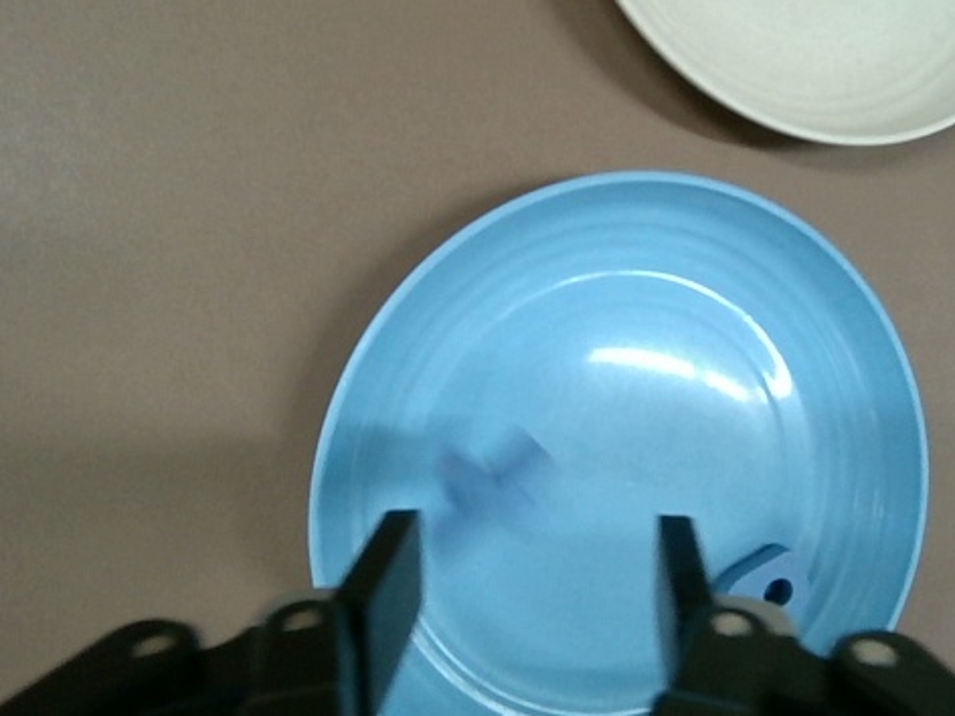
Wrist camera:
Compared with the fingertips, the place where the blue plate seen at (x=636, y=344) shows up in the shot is higher.
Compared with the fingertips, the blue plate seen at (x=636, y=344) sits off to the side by 26 millimetres to the right.
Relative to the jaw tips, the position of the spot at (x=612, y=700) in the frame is lower.
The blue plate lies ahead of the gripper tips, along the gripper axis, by 98 millimetres.
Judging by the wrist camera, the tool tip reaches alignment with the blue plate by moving up.
